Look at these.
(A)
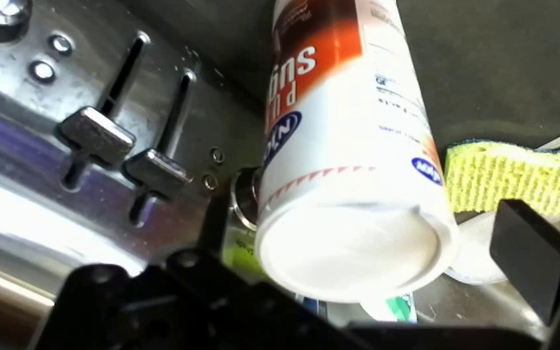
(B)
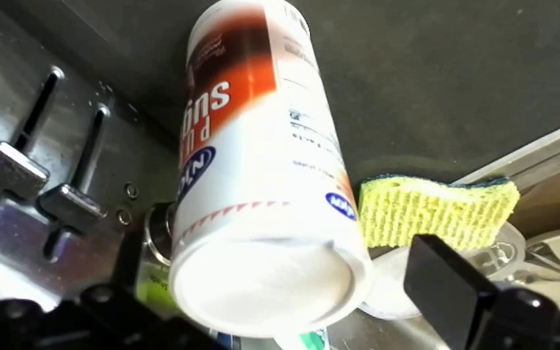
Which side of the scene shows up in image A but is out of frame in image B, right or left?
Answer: left
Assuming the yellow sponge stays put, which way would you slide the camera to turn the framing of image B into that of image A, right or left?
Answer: left
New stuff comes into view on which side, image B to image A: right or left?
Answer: left
